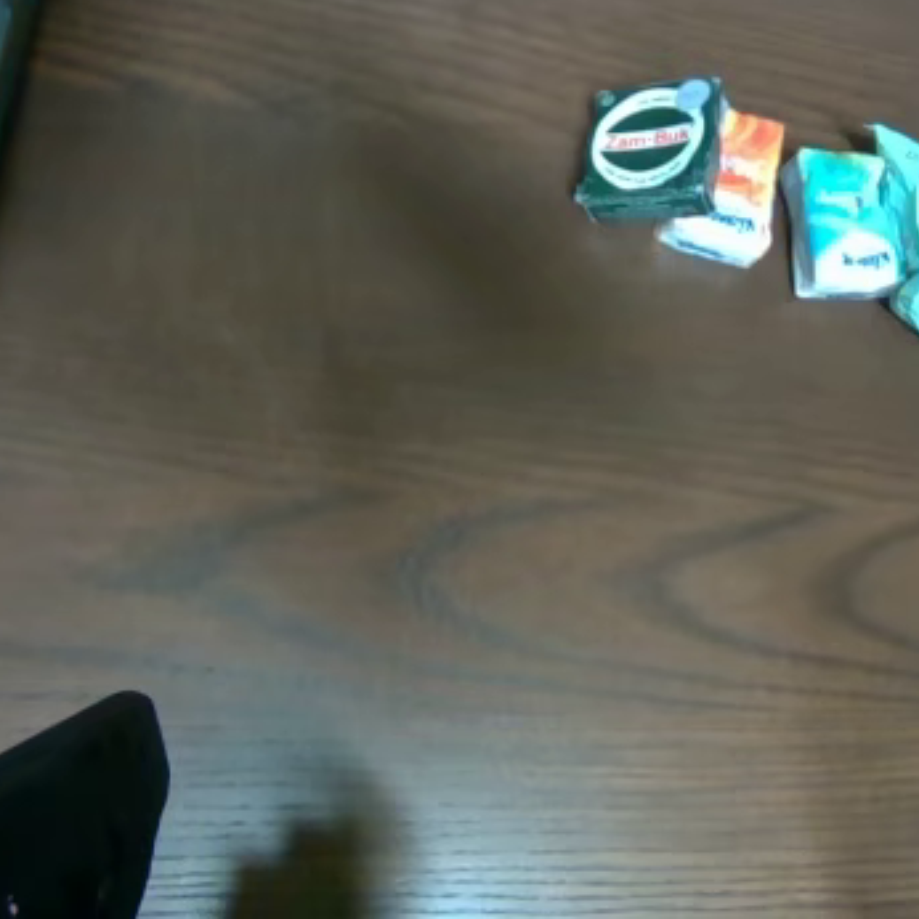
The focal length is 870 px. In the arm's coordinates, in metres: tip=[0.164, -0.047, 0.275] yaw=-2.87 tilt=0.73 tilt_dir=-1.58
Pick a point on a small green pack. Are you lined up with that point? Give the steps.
Small green pack: pixel (652, 150)
Where the gripper would land if lowered straight down: (403, 676)
Gap right in the picture ~ 0.100 m
Gap up in the picture ~ 0.241 m
Picture right, in the arm's axes = (cos(yaw), sin(yaw)) = (cos(-2.87), sin(-2.87)) = (-0.963, -0.268)
Picture up, in the arm's axes = (-sin(yaw), cos(yaw)) = (0.268, -0.963)
Move = gap right * picture right + gap up * picture up = 0.100 * (-0.963, -0.268) + 0.241 * (0.268, -0.963) = (-0.032, -0.259) m
Goal = tip + move = (0.164, -0.047) + (-0.032, -0.259) = (0.132, -0.306) m
Distance to move = sqrt((-0.032)**2 + (-0.259)**2) = 0.261 m
Lined up (within 0.02 m)? 0.261 >= 0.02, so no
